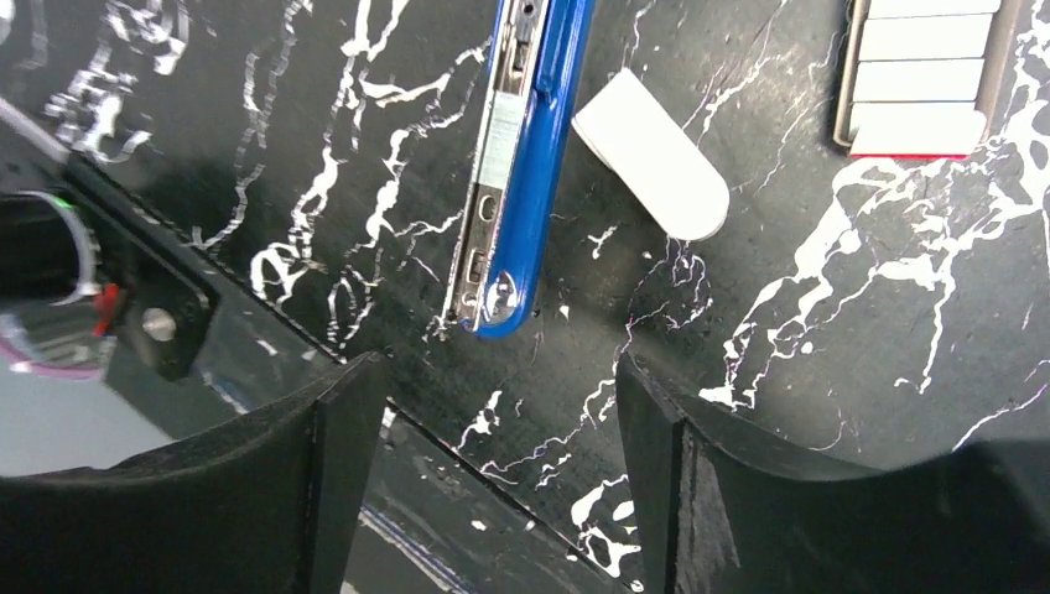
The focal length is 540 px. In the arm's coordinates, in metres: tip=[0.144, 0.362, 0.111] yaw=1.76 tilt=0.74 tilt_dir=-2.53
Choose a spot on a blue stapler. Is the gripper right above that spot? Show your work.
Blue stapler: pixel (541, 25)
Going straight down, the gripper lands at: (579, 301)
Offset right in the image ≈ -0.007 m
Offset up in the image ≈ 0.103 m
Image right, in the arm's axes = (cos(yaw), sin(yaw)) = (cos(1.76), sin(1.76)) = (-0.188, 0.982)
Image up, in the arm's axes = (-sin(yaw), cos(yaw)) = (-0.982, -0.188)
Move = offset right × image right + offset up × image up = -0.007 × (-0.188, 0.982) + 0.103 × (-0.982, -0.188) = (-0.100, -0.026) m
Goal = tip + move = (0.144, 0.362) + (-0.100, -0.026) = (0.044, 0.336) m
Distance to move = √((-0.100)² + (-0.026)²) = 0.103 m
Lined up (within 0.02 m)? 0.103 ≥ 0.02, so no
